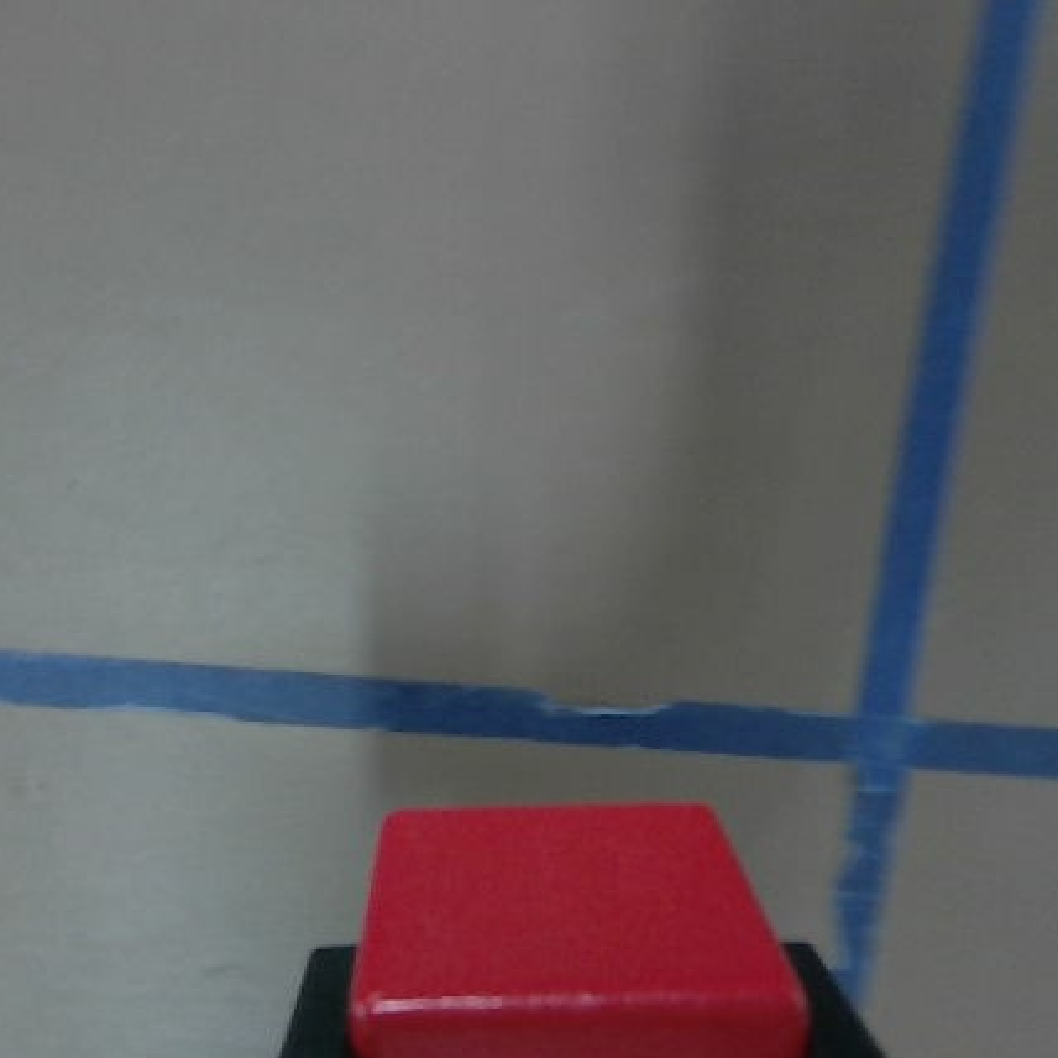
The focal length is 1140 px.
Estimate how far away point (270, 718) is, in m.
0.230
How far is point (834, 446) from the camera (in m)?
0.221
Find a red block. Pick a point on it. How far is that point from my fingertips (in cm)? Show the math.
Where the fingertips would meet: pixel (557, 1007), depth ~ 16.0 cm
Red block: pixel (579, 1014), depth ~ 12.7 cm
Forward = object depth - fingertip depth = 12.7 - 16.0 = -3.3 cm
Right of the fingertips ~ 0.0 cm
Down from the fingertips ~ -1.1 cm
Straight-line distance = sqrt(forward**2 + right**2 + down**2) = sqrt((-3.3)**2 + 0.0**2 + (-1.1)**2) = 3.5 cm
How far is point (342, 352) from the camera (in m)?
0.218
